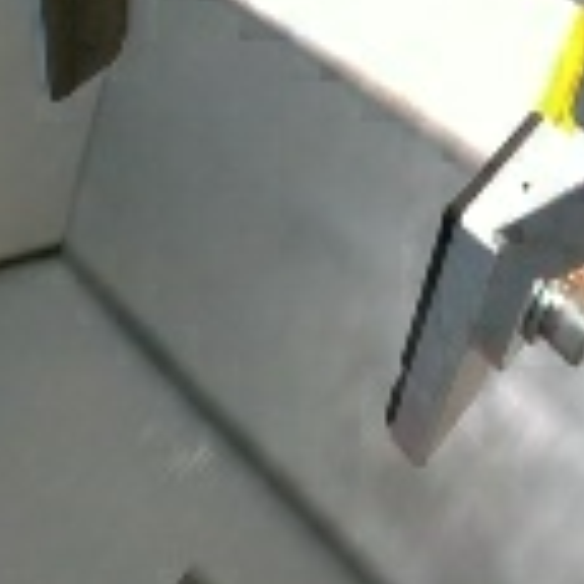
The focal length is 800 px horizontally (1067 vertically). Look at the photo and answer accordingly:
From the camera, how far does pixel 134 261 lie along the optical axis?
1.840 feet

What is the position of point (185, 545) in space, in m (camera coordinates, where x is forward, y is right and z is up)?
(0.427, -0.058, -0.104)

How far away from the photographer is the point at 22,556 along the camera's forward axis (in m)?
0.38

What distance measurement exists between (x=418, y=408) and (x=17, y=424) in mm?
364

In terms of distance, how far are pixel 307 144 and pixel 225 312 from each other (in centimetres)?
10.8

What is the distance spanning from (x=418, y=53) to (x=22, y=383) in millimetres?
353

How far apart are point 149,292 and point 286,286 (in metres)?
0.10

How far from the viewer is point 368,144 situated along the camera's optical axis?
558mm

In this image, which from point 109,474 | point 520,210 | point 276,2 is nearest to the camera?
point 520,210

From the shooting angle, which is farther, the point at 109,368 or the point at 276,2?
the point at 276,2

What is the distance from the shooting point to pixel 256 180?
0.56 m

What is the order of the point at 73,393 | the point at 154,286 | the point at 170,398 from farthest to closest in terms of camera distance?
the point at 154,286, the point at 170,398, the point at 73,393

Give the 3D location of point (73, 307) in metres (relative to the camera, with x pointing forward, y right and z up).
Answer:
(0.546, -0.153, -0.008)

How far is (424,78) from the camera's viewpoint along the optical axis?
0.64 m

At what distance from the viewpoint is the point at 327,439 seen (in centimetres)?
48.6

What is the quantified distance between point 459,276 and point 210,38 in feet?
1.76

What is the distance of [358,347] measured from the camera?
505 millimetres

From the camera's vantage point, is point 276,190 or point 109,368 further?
point 276,190

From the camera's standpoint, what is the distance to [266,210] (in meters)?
0.55

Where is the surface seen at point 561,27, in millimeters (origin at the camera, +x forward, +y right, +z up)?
(591, 184, 136)

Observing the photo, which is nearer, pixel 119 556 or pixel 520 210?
pixel 520 210

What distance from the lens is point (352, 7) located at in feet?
2.14
